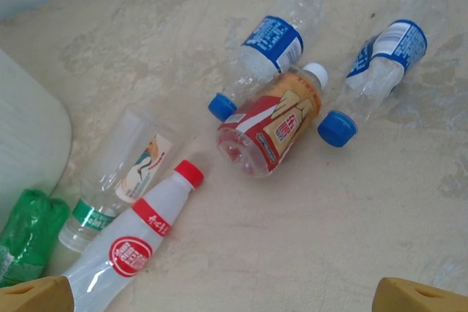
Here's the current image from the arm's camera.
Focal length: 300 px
<question>If the gripper ignored the item closer to the image's top edge, which of the white red-capped bottle at (115, 257) or the blue cap at (337, 128) would it pick?</question>
<answer>the white red-capped bottle</answer>
<question>After a vertical cut through the gripper's center, which piece, left or right, should I keep to get rid of the white red-capped bottle at (115, 257)?</question>
<answer>right</answer>
<question>If the white red-capped bottle at (115, 257) were dragged vertically to the bottom of the photo, would the bottom-right quarter contain it?</question>
<answer>no</answer>
<question>Which side of the photo, top or bottom, should a crop start from so that the white cap at (315, 68) disappears before the blue cap at (337, 128)?</question>
<answer>top</answer>
<question>Using screen coordinates where y increases downward, is the dy needed to move a cursor from the white cap at (315, 68) to the labelled bottle at (258, 134) negative or positive?</question>
<answer>positive</answer>
